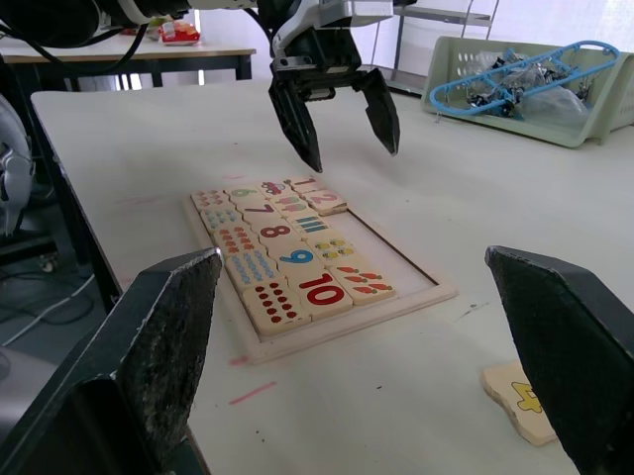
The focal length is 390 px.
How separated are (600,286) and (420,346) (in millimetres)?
131

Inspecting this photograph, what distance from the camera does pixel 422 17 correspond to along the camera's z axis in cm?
77.7

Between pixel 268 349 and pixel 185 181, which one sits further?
pixel 185 181

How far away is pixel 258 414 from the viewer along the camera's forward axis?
15.9cm

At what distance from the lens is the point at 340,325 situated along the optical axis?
0.663 ft

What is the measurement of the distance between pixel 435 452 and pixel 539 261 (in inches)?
4.00

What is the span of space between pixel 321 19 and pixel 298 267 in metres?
0.173

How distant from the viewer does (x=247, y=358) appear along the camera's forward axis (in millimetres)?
183

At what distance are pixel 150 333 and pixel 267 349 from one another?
127 millimetres

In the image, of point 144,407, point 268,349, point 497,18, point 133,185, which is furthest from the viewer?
point 497,18

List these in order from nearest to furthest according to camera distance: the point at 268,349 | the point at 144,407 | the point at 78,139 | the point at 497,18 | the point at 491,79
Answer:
the point at 144,407 < the point at 268,349 < the point at 78,139 < the point at 491,79 < the point at 497,18

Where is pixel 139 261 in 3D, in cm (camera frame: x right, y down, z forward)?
(-11.4, 1.7, 24.8)

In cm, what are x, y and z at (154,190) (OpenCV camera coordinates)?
(-14.4, -4.0, 34.2)

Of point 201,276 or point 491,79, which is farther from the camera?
point 491,79

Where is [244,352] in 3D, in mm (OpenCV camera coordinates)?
(-35, 56, 186)

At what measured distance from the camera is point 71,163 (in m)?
0.393

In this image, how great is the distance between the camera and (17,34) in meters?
0.300

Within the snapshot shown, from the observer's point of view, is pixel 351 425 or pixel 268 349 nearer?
pixel 351 425

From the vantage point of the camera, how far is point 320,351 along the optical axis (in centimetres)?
18.8

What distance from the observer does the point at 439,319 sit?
0.211 m

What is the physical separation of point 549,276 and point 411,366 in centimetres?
12.0

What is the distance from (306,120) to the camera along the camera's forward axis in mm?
299

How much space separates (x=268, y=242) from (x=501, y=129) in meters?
0.447
